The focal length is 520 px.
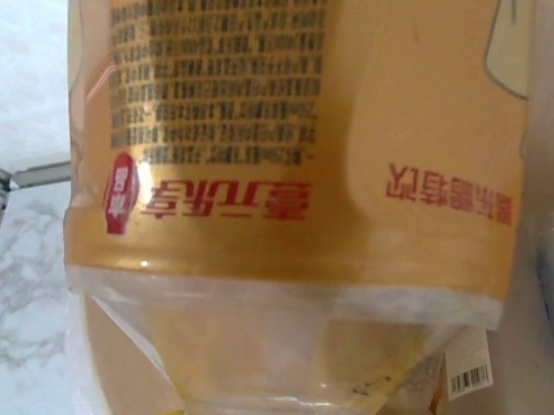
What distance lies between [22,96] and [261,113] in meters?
0.617

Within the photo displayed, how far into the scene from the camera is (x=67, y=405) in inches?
21.78

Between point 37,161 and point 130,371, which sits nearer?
point 130,371

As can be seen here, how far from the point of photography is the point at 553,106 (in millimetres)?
302

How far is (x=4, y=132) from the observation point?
684mm

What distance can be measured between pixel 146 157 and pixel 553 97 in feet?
0.965

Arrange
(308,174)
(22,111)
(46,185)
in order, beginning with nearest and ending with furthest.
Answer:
(308,174) → (22,111) → (46,185)

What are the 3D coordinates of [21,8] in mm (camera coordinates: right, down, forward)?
(-222, -172, 454)

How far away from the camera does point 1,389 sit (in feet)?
1.999

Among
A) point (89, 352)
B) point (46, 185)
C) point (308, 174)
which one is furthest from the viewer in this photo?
point (46, 185)

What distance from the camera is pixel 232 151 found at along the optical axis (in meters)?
0.058

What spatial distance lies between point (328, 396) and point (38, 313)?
653 mm

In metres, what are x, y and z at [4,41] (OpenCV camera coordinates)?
(-0.261, -0.159, 0.499)

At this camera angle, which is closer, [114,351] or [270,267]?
[270,267]

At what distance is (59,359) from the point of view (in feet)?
1.921

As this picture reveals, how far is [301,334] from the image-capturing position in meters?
0.061

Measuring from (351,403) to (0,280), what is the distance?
0.740m

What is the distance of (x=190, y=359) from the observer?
6.7cm

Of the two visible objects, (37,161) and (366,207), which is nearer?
(366,207)

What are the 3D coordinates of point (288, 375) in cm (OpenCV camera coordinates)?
(0.1, 2.1, 6.3)

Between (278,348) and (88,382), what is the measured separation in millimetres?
128

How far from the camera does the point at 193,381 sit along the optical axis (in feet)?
0.222
